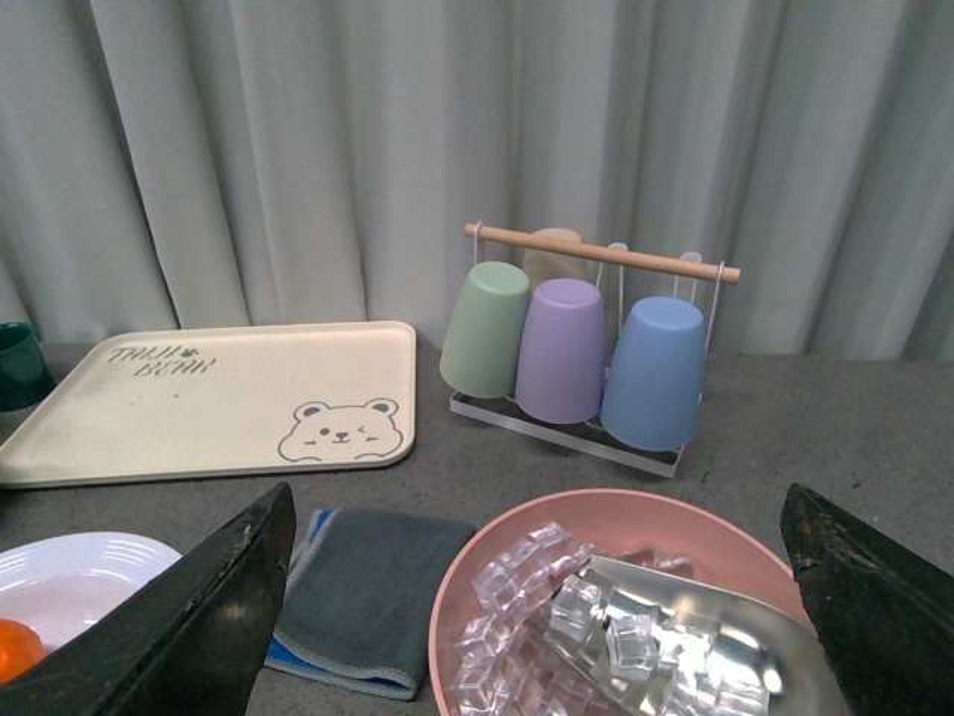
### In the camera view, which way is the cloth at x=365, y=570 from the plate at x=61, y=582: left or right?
Right.

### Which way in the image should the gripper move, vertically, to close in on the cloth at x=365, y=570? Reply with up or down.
Down.

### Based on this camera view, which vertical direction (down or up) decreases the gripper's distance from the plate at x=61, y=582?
Down.

